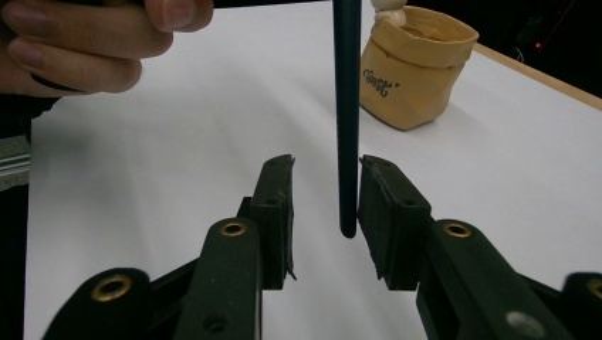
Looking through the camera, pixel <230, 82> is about 29.2 centimetres away.
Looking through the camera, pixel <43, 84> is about 13.6 centimetres away.
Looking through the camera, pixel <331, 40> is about 39.5 centimetres away.
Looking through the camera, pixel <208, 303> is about 4.7 centimetres away.
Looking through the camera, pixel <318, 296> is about 15.1 centimetres away.
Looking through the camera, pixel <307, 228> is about 18.0 centimetres away.
